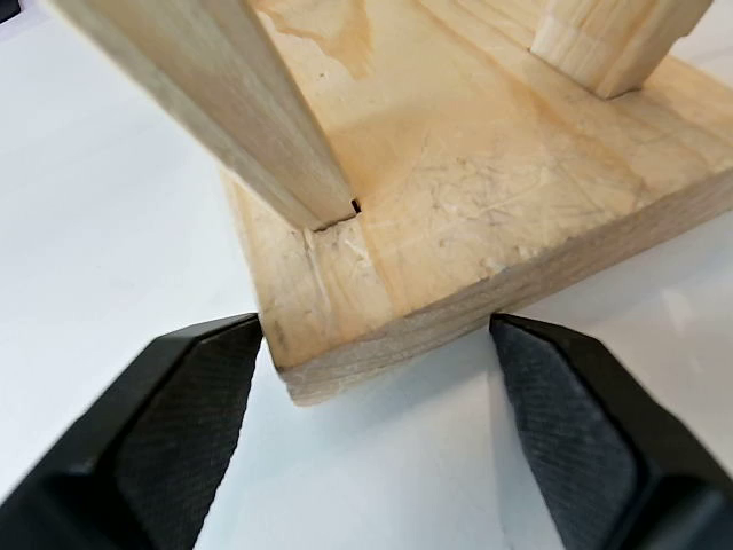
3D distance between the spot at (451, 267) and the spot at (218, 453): 6.5 cm
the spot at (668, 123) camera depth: 9.4 cm
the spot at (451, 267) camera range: 8.2 cm
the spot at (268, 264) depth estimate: 9.1 cm
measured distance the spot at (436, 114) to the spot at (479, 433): 9.6 cm
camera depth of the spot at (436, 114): 10.8 cm
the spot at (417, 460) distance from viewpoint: 9.5 cm
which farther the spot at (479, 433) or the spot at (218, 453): The spot at (479, 433)
